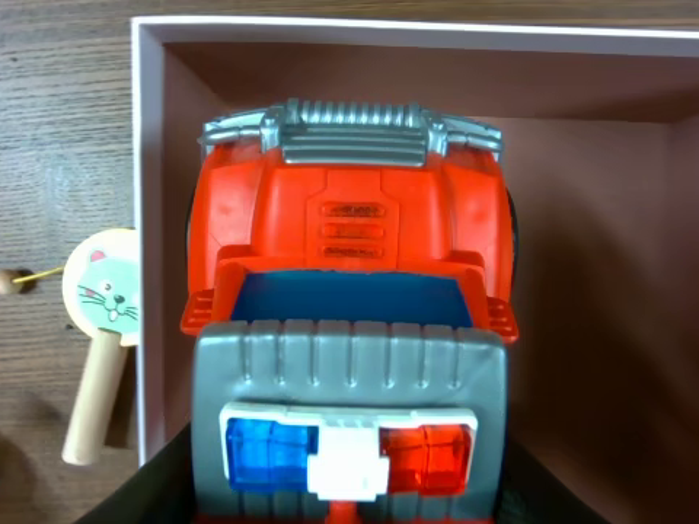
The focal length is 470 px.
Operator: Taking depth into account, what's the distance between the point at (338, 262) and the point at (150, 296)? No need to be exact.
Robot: Roughly 7 cm in a straight line.
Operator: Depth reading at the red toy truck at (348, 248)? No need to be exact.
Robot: It's 7 cm away.
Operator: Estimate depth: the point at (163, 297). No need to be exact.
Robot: Estimated at 12 cm.
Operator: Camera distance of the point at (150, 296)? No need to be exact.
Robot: Somewhere near 12 cm.
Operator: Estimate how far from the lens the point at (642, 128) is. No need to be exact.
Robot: I'd say 20 cm.
